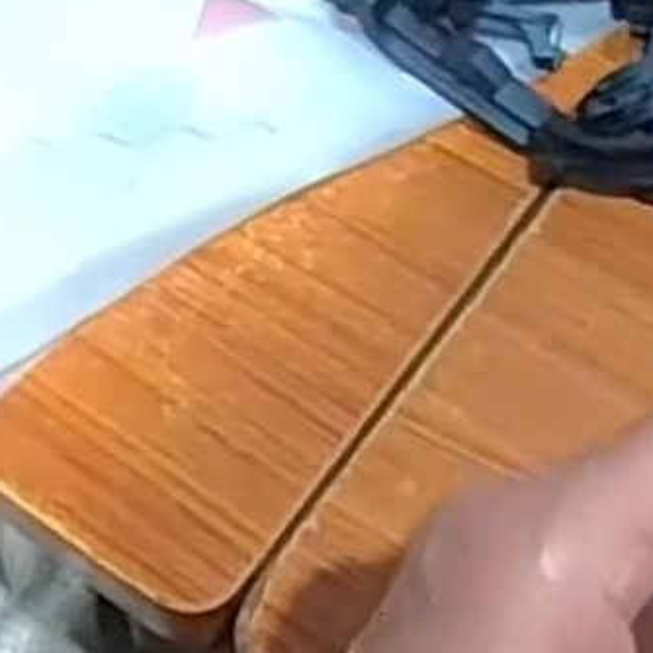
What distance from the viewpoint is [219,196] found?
41.6 cm

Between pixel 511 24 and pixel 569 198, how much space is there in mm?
57

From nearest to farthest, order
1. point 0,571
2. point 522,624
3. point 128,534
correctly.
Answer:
point 522,624
point 128,534
point 0,571

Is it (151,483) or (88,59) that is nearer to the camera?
(151,483)

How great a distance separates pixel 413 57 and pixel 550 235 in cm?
6.7

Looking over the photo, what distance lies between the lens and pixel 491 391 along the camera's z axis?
1.320 feet

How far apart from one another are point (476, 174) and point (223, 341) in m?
0.090

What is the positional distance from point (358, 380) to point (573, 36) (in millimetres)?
131

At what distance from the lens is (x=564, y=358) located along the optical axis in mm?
408

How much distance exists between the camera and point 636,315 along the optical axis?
0.416m

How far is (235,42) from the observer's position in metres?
0.432

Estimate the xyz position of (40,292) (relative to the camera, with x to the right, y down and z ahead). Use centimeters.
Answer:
(-7.8, -0.9, 40.1)

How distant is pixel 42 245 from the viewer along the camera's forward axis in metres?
0.404

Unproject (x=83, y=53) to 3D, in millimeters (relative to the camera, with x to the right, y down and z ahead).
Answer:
(-72, -80, 429)

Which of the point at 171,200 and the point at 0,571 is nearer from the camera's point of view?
the point at 171,200

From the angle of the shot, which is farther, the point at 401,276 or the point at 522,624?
the point at 401,276

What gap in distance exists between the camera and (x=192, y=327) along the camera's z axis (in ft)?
1.356

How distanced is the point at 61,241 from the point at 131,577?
94 mm

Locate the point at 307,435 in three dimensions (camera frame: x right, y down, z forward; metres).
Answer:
(-0.005, 0.029, 0.397)

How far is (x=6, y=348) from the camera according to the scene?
0.400 m

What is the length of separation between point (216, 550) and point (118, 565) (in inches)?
1.00

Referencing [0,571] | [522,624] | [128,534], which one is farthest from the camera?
[0,571]

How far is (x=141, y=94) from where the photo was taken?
0.424 meters
